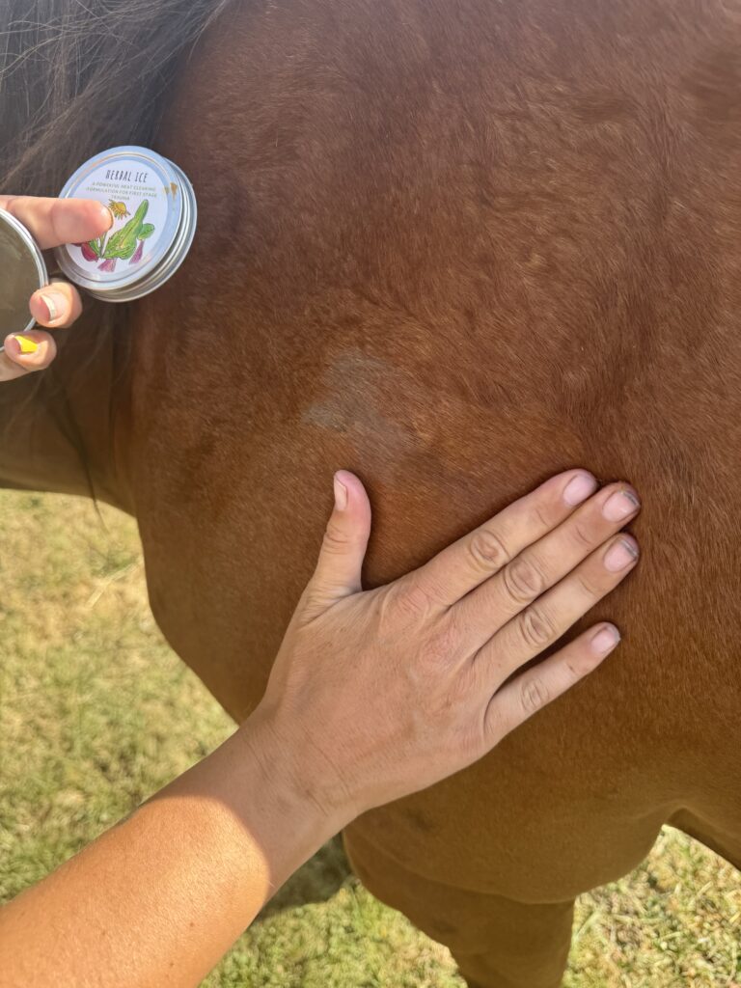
Find the true width of the round metal tin at [135, 224]. (Unit: meters) Format: JSON -> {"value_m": 0.066}
